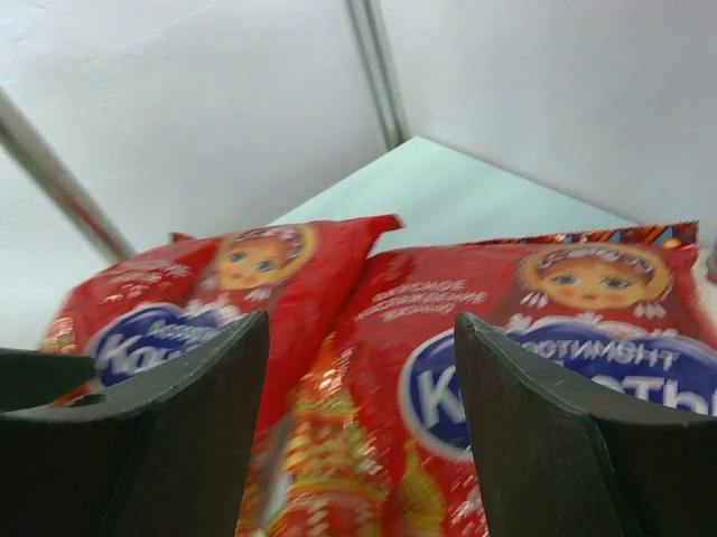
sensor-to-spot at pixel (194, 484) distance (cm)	8
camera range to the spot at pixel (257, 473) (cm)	20
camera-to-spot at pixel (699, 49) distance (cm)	27
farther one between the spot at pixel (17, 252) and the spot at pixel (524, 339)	spot at pixel (17, 252)
